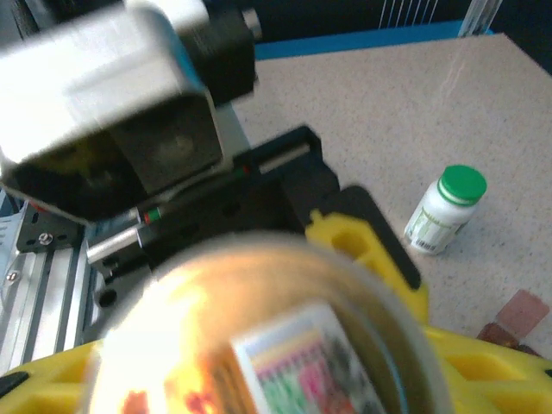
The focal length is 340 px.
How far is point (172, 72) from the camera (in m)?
0.064
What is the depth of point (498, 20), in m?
0.673
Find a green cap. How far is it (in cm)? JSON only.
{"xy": [462, 185], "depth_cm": 30.7}
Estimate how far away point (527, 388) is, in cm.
5.8
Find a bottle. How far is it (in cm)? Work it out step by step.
Position in the image: (447, 206)
Edge pixels: (424, 195), (466, 223)
Size in the image = √((466 - 424)² + (223 - 195)²) = 50 px
Real size ≈ 4.6 cm
Depth = focal length · real size / size in the image = 340 · 4.6 / 50 = 31.3 cm
